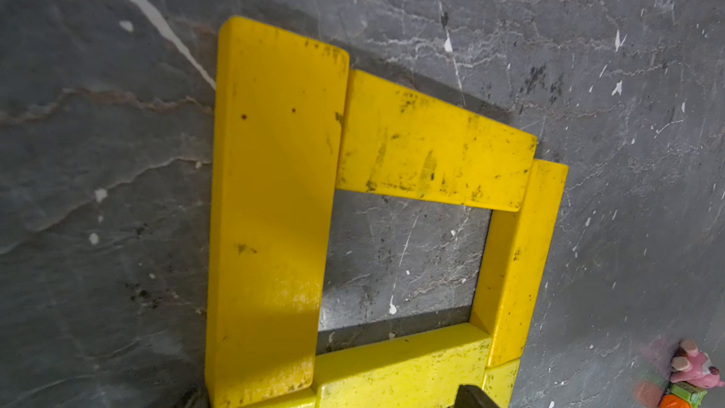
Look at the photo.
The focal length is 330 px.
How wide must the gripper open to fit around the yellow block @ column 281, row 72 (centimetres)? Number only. 3.0
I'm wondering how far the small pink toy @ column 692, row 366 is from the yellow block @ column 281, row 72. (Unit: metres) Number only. 0.582
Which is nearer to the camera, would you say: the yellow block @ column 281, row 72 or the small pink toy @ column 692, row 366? yellow block
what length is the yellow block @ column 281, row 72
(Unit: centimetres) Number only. 8.9
